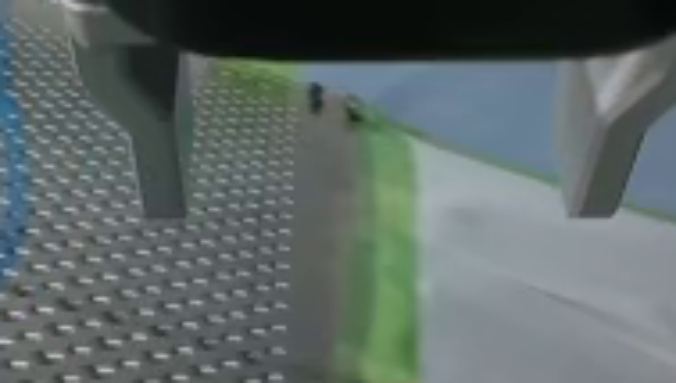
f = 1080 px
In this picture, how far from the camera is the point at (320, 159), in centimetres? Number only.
70.1
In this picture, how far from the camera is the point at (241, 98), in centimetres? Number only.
75.2
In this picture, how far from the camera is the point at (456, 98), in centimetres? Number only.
98.4
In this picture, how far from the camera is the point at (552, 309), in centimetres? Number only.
63.7
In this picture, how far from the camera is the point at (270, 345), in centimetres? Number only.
48.0
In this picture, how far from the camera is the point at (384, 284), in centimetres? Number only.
57.1
